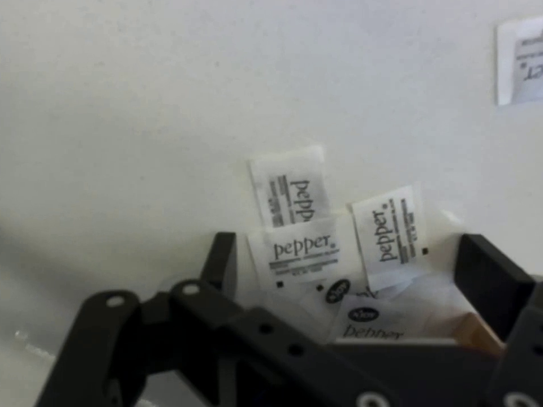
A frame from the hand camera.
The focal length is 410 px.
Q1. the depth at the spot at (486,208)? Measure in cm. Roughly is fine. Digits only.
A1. 15

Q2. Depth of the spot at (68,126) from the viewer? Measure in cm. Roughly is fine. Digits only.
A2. 14

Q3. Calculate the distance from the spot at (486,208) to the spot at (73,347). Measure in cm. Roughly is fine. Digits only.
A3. 14

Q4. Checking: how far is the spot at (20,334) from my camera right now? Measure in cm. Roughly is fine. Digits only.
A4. 17

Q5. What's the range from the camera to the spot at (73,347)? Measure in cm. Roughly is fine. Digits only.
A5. 9

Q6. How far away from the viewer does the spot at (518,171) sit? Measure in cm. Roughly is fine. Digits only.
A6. 15

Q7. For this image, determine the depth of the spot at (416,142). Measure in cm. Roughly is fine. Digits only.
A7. 14

